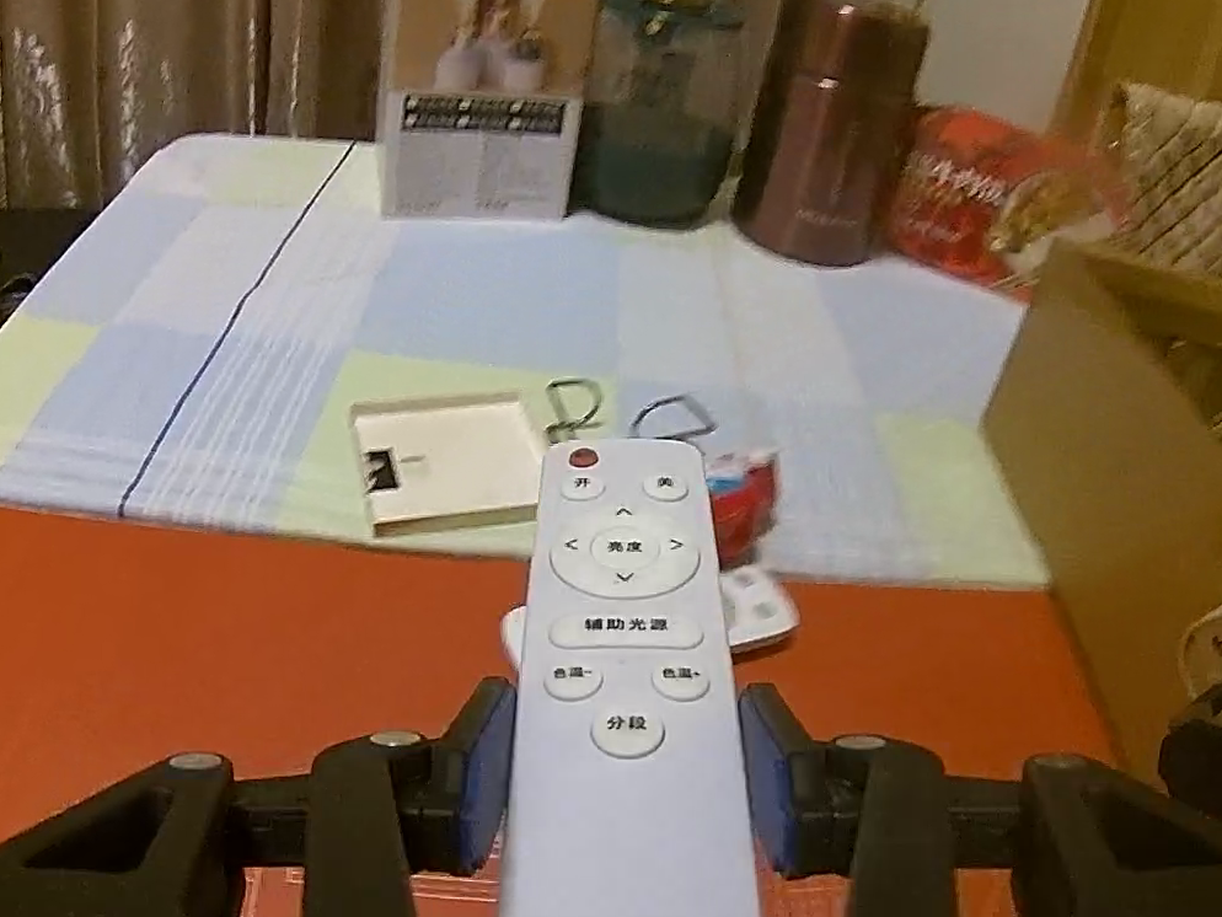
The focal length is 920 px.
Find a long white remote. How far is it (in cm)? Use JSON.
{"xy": [626, 848], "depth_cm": 11.1}
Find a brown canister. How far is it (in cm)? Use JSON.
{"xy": [837, 100], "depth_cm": 58.3}
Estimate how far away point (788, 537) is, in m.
0.420
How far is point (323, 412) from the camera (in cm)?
43.4
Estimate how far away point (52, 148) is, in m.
1.396
